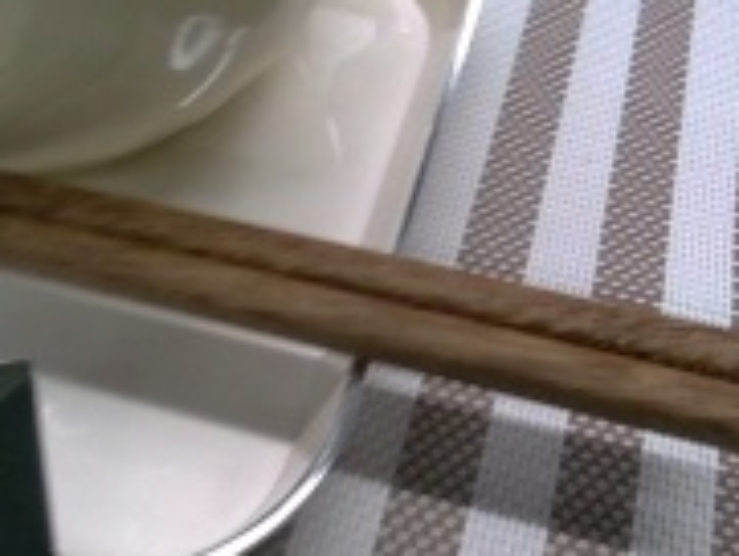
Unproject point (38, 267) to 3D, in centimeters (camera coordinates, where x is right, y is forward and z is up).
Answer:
(-4.4, 11.7, 0.1)

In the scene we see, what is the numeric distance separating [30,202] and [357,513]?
6.1 cm

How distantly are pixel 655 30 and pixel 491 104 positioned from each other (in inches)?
1.68

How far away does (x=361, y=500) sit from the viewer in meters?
0.120

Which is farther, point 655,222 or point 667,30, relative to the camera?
point 667,30

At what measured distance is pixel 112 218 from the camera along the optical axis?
11.8cm

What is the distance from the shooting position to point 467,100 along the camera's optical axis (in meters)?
0.170

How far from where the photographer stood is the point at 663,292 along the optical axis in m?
0.143

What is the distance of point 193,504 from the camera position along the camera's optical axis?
118 mm

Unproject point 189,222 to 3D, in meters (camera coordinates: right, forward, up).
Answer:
(-0.024, 0.118, 0.007)

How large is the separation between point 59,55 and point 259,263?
3.5 cm

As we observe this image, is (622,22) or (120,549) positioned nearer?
(120,549)

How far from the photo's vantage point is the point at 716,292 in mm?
144

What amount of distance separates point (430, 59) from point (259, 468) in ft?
0.290

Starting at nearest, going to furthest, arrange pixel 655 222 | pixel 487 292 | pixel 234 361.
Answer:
pixel 487 292
pixel 234 361
pixel 655 222

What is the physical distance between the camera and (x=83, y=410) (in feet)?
0.414

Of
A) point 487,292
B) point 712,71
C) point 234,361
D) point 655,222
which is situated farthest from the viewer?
point 712,71

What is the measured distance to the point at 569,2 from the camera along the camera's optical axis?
190mm

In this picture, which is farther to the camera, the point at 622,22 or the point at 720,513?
the point at 622,22

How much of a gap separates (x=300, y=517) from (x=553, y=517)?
35 millimetres

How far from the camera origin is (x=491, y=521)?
11.8cm

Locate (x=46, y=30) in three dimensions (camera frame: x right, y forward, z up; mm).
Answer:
(-38, 106, 29)

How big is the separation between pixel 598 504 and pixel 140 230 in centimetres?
7.2
